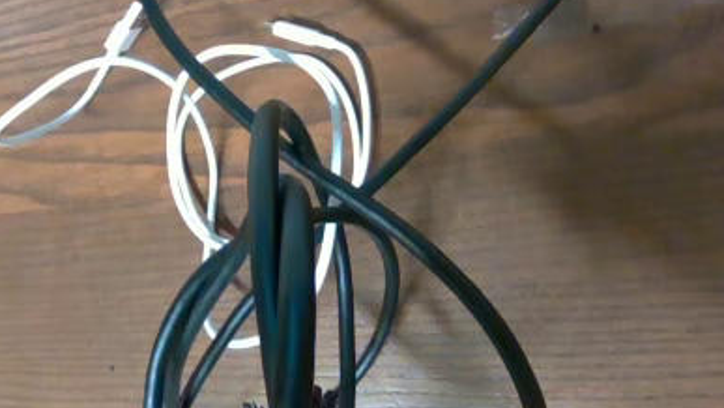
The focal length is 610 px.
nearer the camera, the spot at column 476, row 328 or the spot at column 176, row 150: spot at column 476, row 328
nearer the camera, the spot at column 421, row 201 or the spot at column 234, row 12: spot at column 421, row 201
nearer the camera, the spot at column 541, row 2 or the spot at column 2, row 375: spot at column 541, row 2
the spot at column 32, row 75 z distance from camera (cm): 28.4
